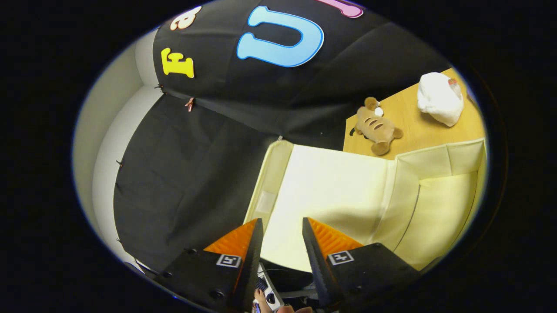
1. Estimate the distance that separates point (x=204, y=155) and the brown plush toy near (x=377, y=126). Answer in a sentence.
Point (x=204, y=155) and the brown plush toy near (x=377, y=126) are 0.927 meters apart.
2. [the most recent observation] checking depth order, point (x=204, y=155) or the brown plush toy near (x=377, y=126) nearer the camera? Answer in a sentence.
In the depth comparison of point (x=204, y=155) and the brown plush toy near (x=377, y=126), the closer one is the brown plush toy near (x=377, y=126).
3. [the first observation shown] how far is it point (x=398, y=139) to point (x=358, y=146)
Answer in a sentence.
Measured in 3D, the distance from point (x=398, y=139) to point (x=358, y=146) is 0.193 meters.
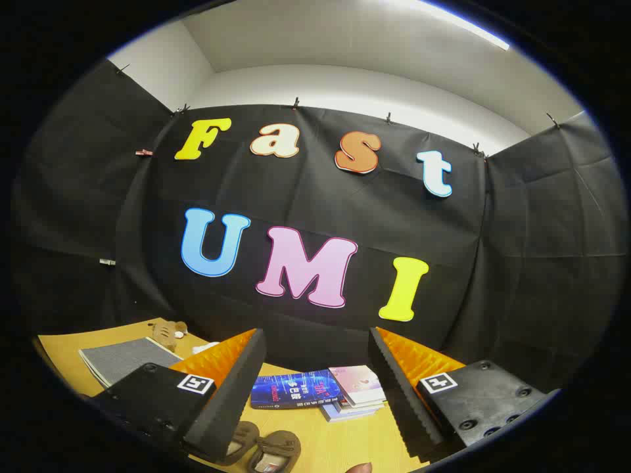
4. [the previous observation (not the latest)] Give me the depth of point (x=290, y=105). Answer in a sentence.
Seen from the camera, point (x=290, y=105) lies at a depth of 0.726 meters.
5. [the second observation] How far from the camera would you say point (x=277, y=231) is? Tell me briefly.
The z-distance from the camera to point (x=277, y=231) is 0.870 meters.
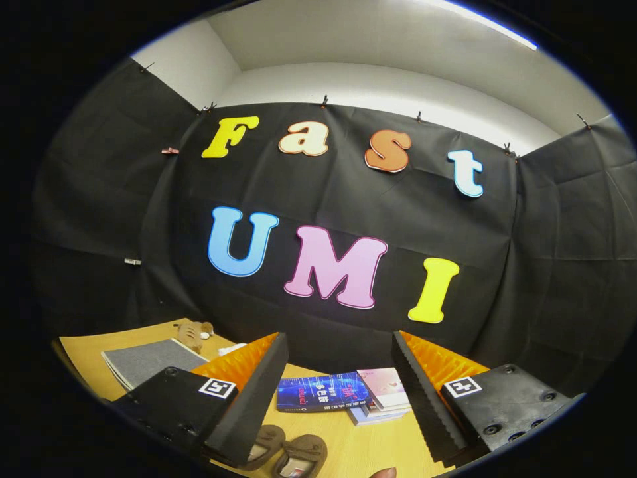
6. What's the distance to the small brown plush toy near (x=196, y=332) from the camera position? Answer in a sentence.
From the look of it, the small brown plush toy near (x=196, y=332) is 0.720 meters from the camera.
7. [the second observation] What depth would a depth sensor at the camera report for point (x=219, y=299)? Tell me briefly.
From the lens, point (x=219, y=299) is about 0.843 meters away.
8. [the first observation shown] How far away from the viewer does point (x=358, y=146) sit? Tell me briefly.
Point (x=358, y=146) sits 0.513 meters from the camera.
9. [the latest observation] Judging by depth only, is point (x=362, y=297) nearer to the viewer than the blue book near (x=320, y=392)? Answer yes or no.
No
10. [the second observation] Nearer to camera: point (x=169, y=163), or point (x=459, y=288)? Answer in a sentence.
For point (x=169, y=163) versus point (x=459, y=288), closer to the camera is point (x=459, y=288).
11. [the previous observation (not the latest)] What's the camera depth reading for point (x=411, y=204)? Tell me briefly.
The photo places point (x=411, y=204) at a depth of 0.877 meters.
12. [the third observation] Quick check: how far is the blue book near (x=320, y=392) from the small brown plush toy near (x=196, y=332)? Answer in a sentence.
The small brown plush toy near (x=196, y=332) lies at a distance from the blue book near (x=320, y=392) of about 0.566 meters.
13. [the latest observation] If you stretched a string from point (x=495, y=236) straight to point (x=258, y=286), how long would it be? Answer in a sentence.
The direct distance between point (x=495, y=236) and point (x=258, y=286) works out to 1.095 meters.
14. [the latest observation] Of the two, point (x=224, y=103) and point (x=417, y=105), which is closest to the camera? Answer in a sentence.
Looking at point (x=224, y=103) and point (x=417, y=105), what sits nearer the lens is point (x=417, y=105).
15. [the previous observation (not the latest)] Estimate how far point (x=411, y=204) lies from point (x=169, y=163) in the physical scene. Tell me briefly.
As the crow flies, point (x=169, y=163) to point (x=411, y=204) is 1.326 meters.
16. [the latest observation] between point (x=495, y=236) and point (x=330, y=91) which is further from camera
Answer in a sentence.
Of point (x=495, y=236) and point (x=330, y=91), the camera is farther from point (x=330, y=91).
